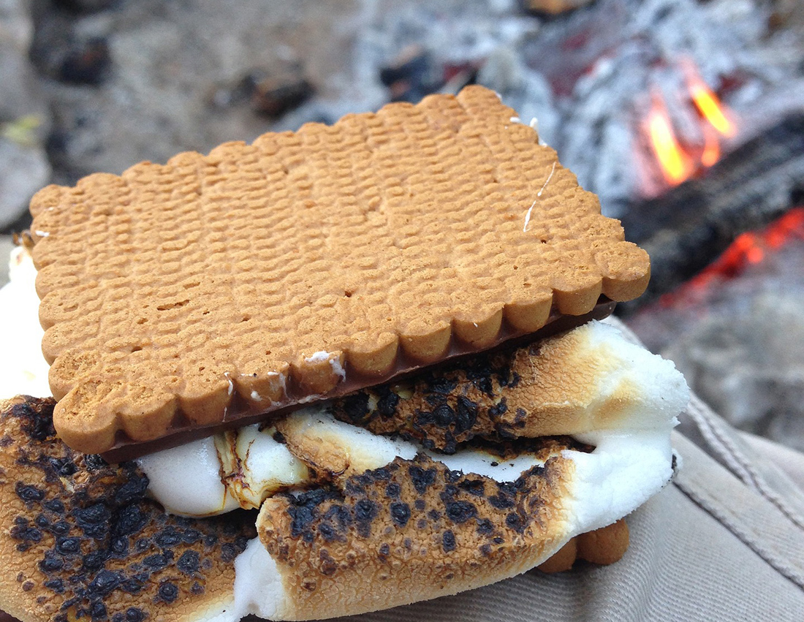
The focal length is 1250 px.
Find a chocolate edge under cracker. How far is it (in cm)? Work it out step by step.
Pixel: (343, 389)
Edges: (105, 457), (612, 308)
Span in the image = √((612 − 105)² + (457 − 308)²) = 528 px
Actual span ≈ 5.6 cm
Distance = focal length × actual span ÷ span in the image = 1250 × 5.6 ÷ 528 = 13.3 cm
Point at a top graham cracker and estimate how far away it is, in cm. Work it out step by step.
Pixel: (311, 264)
Edges: (45, 322), (595, 202)
Span in the image = √((595 − 45)² + (322 − 202)²) = 563 px
Actual span ≈ 6.3 cm
Distance = focal length × actual span ÷ span in the image = 1250 × 6.3 ÷ 563 = 14.0 cm
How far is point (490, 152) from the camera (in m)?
0.16
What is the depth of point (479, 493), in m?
0.14
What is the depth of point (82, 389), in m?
0.13
